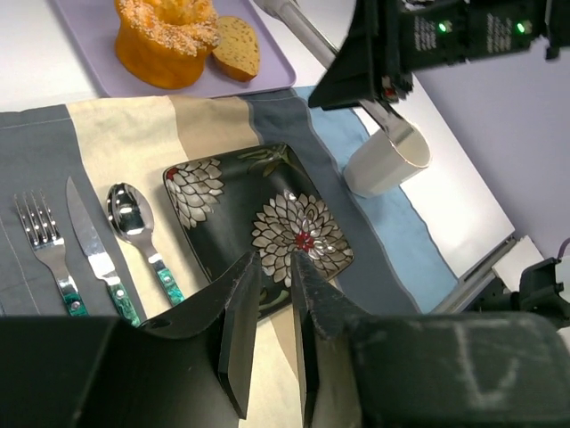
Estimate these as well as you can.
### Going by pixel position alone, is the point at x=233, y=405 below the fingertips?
Yes.

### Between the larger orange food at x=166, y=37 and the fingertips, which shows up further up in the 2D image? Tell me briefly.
The larger orange food at x=166, y=37 is further up in the 2D image.

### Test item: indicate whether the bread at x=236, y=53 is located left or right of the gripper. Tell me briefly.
The bread at x=236, y=53 lies to the gripper's left.

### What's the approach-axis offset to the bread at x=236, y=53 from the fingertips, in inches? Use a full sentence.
The axial distance from the jaws to the bread at x=236, y=53 is 16.6 in.

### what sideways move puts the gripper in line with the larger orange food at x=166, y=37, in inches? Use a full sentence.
The lateral shift required before the jaws line up with the larger orange food at x=166, y=37 is 5.0 in left.

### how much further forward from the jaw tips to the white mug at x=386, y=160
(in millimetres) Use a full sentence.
Depth-wise, along the approach, the white mug at x=386, y=160 lies in front of the fingers by 268 mm.

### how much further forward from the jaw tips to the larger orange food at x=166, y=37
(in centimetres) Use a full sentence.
For the fingertips to be even with the larger orange food at x=166, y=37, the arm must advance 31.8 cm.

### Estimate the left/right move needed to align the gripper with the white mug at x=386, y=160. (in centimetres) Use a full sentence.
Compared with the fingertips, the white mug at x=386, y=160 sits off to the side by 13.8 cm right.

